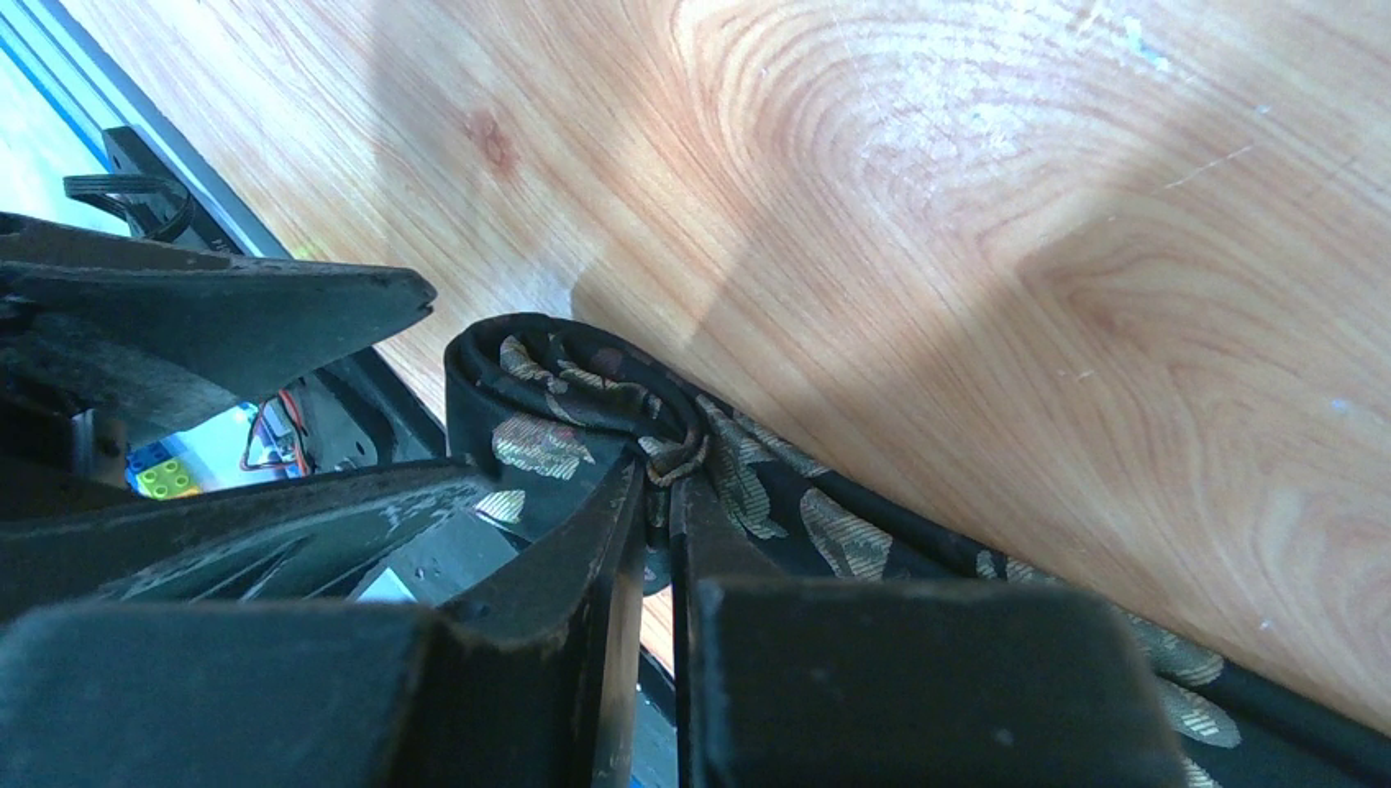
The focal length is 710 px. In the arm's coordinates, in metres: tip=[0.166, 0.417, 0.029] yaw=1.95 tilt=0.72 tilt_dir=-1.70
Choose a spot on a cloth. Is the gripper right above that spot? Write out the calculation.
Cloth: at (566, 401)
Where the gripper would land: (704, 441)
Error right in the picture ≈ -0.016 m
Error up in the picture ≈ 0.016 m
Picture right, in the arm's axes = (cos(yaw), sin(yaw)) = (cos(1.95), sin(1.95)) = (-0.370, 0.929)
Picture up, in the arm's axes = (-sin(yaw), cos(yaw)) = (-0.929, -0.370)
Move = error right · picture right + error up · picture up = -0.016 · (-0.370, 0.929) + 0.016 · (-0.929, -0.370) = (-0.009, -0.021) m
New position = tip + move = (0.166, 0.417) + (-0.009, -0.021) = (0.157, 0.396) m
Length of the move = √((-0.009)² + (-0.021)²) = 0.023 m
Lined up (within 0.02 m)? 0.023 ≥ 0.02, so no
